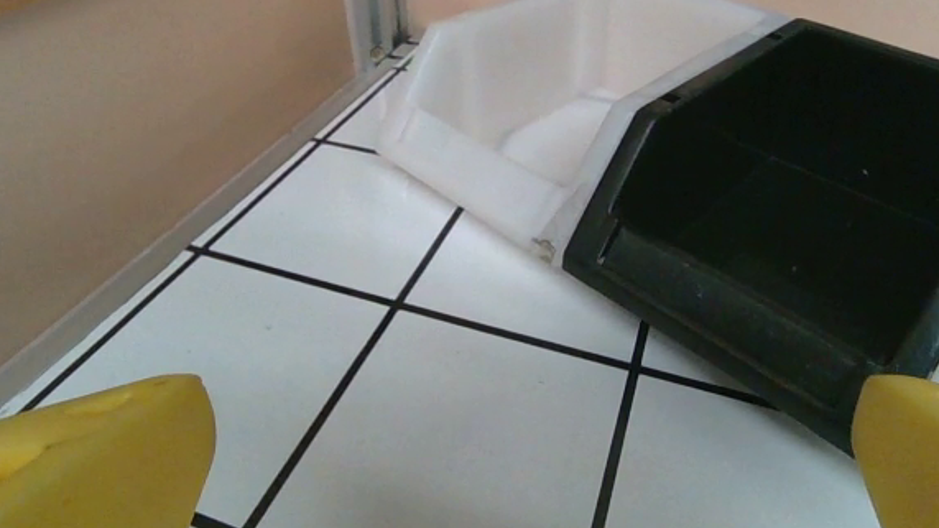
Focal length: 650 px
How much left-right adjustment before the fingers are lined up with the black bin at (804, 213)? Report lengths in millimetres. Right by 139 millimetres
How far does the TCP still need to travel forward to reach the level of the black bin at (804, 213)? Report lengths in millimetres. 212 millimetres
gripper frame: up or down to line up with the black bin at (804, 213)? Down
